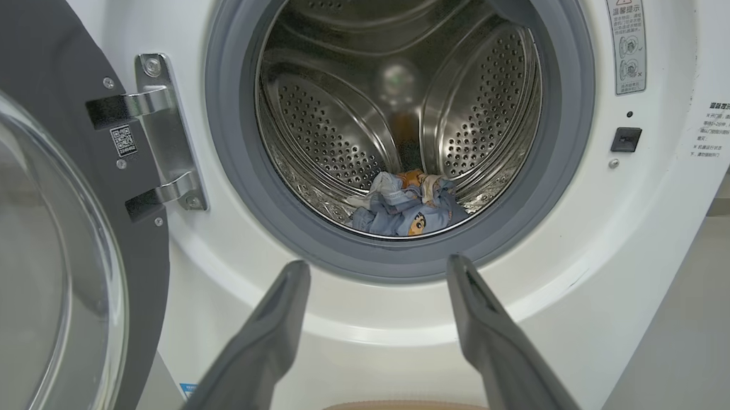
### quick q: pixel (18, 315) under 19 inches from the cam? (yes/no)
Yes.

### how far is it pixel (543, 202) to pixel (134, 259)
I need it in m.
0.342 meters.

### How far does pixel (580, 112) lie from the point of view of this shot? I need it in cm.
26.3 centimeters.

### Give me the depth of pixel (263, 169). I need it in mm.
328 millimeters.

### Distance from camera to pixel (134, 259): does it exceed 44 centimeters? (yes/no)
No.

